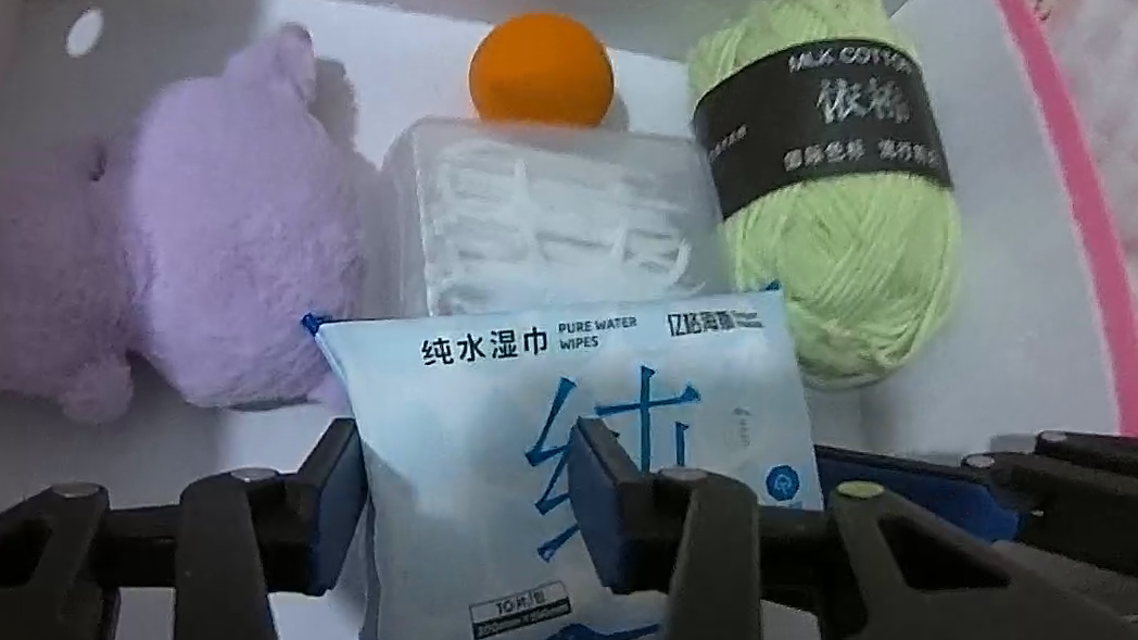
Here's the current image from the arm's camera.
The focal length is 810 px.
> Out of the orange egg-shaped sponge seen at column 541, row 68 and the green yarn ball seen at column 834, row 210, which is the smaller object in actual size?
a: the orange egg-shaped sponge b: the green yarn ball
a
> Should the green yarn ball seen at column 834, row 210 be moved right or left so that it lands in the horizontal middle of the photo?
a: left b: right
a
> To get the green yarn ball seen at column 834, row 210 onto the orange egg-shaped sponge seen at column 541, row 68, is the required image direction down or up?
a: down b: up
b
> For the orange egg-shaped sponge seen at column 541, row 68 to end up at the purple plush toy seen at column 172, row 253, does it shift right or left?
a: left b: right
a
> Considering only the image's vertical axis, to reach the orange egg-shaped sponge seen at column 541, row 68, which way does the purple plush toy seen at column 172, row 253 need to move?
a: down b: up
b
